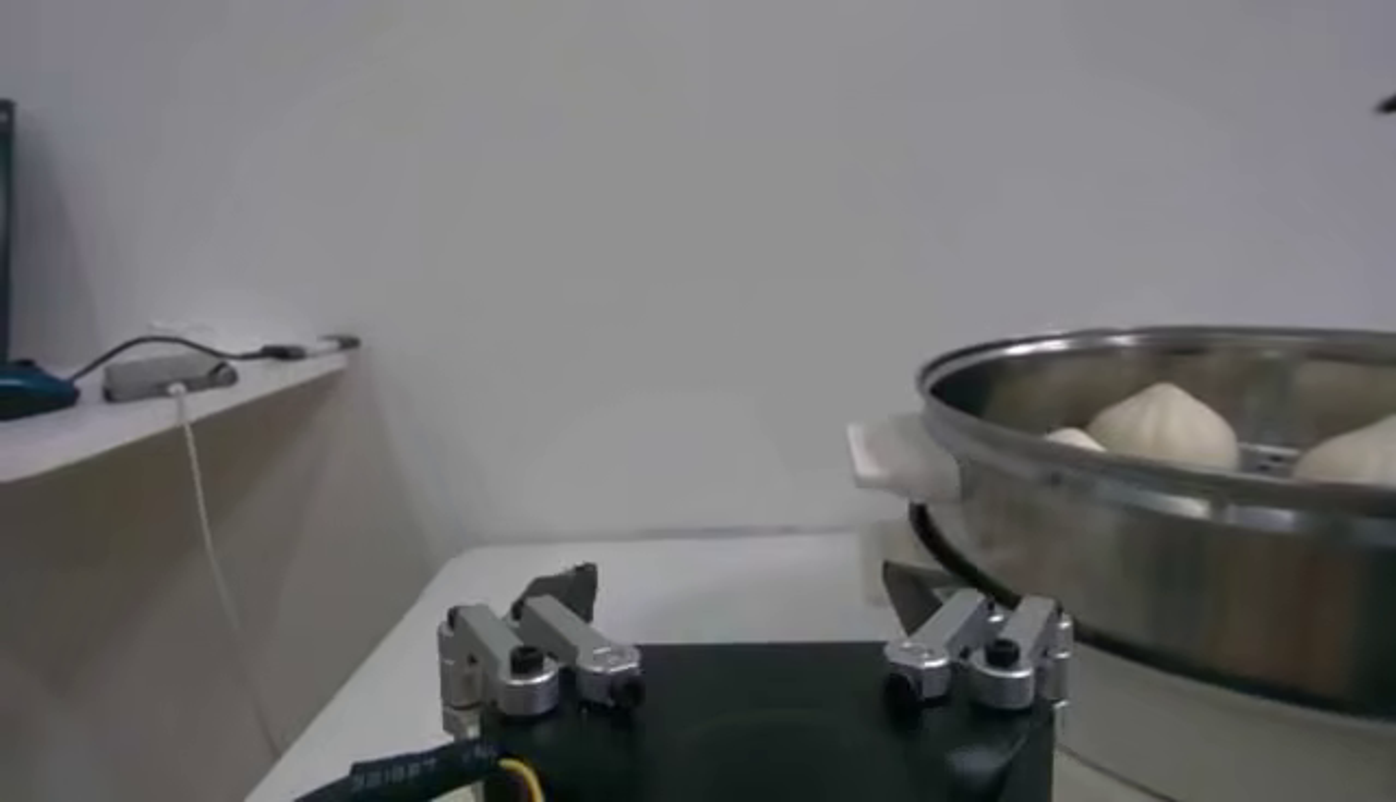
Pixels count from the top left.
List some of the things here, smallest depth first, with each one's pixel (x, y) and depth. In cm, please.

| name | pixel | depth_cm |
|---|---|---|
| stainless steel steamer pot | [1261, 580] | 21.4 |
| white steamed bun | [1161, 421] | 37.8 |
| black computer mouse | [27, 389] | 46.8 |
| grey power adapter | [153, 378] | 52.4 |

